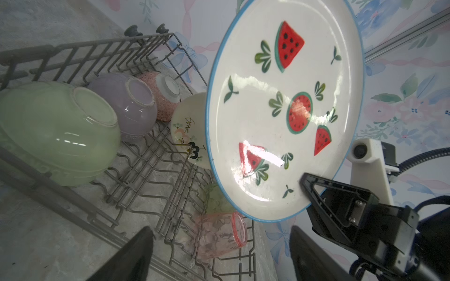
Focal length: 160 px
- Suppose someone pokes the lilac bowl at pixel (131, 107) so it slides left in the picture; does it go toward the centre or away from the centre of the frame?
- away from the centre
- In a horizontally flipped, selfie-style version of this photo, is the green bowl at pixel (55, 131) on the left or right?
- right
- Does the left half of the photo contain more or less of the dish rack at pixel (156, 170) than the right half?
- more
